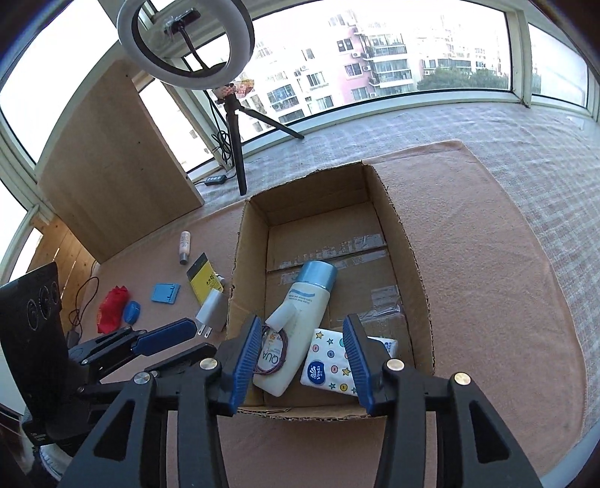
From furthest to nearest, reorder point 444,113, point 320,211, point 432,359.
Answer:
point 444,113 → point 320,211 → point 432,359

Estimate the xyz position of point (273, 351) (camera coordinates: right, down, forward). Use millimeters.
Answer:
(-26, 86, 206)

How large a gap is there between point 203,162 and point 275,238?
40.5cm

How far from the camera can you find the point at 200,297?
32.2 cm

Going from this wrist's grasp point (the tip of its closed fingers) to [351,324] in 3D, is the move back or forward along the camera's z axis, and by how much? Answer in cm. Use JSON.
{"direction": "back", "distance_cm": 2.0}

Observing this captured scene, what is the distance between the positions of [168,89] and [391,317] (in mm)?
578

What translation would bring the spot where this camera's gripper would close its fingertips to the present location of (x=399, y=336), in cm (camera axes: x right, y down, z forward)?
(9.2, 3.6, 7.0)

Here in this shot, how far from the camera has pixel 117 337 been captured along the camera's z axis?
5.94 inches

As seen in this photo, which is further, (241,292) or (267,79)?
(267,79)

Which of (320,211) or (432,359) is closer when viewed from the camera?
(432,359)

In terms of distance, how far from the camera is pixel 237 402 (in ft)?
0.22

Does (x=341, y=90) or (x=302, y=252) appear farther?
(x=341, y=90)

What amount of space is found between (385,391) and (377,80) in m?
0.60

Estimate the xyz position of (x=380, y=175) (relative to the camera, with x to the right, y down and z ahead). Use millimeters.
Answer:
(123, -133, 328)

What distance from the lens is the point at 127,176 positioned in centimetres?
40.2

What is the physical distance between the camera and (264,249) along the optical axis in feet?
1.02

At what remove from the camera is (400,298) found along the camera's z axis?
0.726 feet

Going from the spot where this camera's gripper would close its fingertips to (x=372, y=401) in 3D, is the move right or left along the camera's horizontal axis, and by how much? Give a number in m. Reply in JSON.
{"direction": "right", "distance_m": 0.023}

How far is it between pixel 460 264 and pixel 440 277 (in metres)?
0.03

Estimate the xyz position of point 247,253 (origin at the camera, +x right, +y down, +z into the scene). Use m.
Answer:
(-0.064, -0.009, 0.271)

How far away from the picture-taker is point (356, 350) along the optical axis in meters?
0.09

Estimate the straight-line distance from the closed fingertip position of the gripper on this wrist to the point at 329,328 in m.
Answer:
0.11

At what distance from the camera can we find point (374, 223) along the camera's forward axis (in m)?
0.28

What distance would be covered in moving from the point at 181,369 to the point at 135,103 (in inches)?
19.08

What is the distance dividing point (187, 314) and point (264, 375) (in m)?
0.19

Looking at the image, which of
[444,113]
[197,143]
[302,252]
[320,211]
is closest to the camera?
[302,252]

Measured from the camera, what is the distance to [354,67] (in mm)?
385
